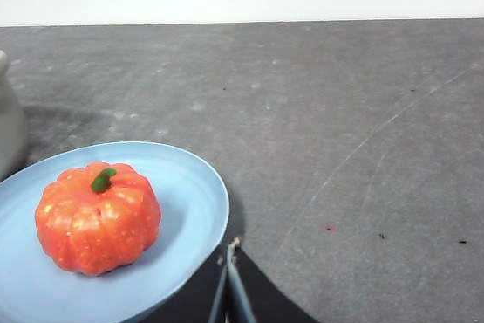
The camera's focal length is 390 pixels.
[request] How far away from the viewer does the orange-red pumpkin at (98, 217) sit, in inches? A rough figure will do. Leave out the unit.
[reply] 9
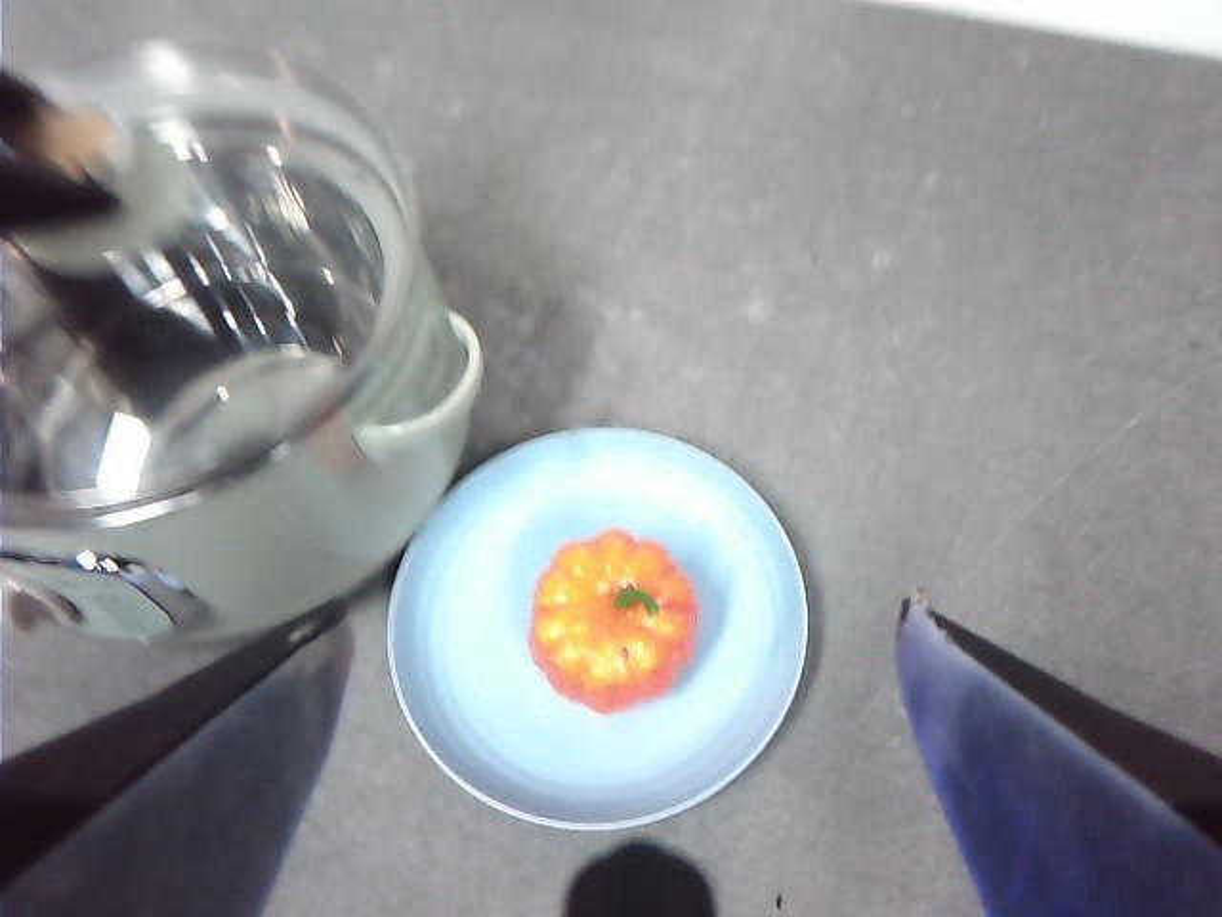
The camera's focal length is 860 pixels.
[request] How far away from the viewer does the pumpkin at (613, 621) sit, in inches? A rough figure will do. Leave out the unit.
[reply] 15
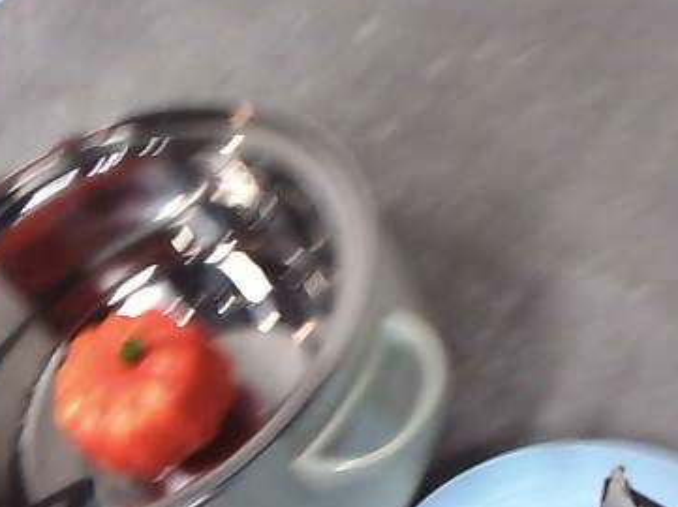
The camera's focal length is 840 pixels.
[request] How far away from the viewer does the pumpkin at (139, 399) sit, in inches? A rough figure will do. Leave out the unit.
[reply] 14
